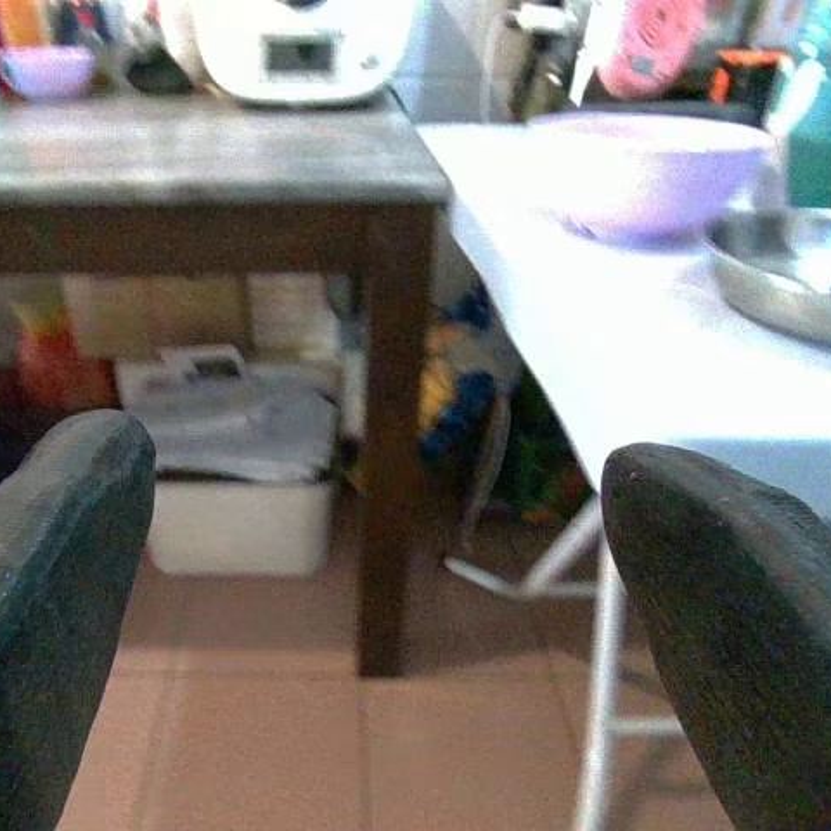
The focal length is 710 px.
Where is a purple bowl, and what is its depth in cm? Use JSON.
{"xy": [40, 73], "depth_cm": 99.9}
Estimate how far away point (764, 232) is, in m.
0.39
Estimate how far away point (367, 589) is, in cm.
91.3
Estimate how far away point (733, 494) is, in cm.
7.9
